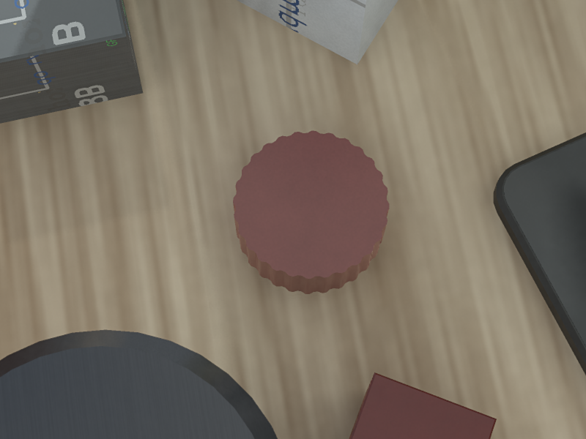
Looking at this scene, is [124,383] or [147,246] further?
[147,246]

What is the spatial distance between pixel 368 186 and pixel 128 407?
0.131 metres

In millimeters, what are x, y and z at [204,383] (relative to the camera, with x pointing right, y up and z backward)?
(-16, -31, -204)

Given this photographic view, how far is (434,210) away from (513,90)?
0.048 meters

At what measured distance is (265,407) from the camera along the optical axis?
0.312 metres

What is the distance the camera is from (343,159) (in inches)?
12.46

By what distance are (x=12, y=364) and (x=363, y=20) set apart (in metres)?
0.158

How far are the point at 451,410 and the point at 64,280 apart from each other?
0.397 ft

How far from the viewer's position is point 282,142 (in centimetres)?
31.8

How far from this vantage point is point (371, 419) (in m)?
0.278

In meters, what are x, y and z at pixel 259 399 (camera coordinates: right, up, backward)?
(-0.010, -0.052, -0.313)

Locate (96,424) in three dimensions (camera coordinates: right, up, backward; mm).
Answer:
(-36, -38, -202)

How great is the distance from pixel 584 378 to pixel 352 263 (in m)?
0.076

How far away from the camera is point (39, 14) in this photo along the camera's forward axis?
0.306 m

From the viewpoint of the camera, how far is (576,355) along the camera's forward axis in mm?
315

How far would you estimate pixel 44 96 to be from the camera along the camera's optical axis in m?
0.328

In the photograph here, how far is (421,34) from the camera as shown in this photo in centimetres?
34.9

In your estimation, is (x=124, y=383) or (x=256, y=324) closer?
(x=124, y=383)

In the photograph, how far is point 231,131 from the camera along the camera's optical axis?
33.8cm

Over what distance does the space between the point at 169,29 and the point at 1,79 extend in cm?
6.1

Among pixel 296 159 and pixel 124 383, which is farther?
pixel 296 159
